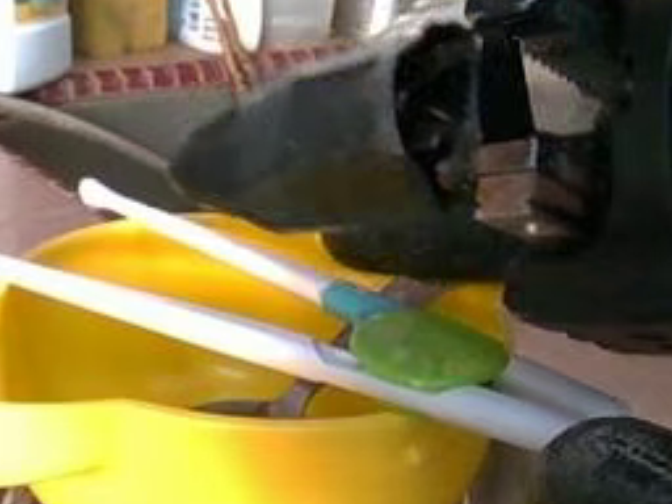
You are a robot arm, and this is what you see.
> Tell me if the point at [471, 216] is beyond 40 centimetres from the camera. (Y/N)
N
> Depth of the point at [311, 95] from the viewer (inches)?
about 6.8 inches
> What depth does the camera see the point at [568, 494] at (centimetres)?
about 9.9 centimetres
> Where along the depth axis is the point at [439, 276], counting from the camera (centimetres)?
about 19.4 centimetres
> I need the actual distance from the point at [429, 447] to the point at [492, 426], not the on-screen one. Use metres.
about 0.016 metres
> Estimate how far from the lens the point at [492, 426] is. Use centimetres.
about 17.7 centimetres
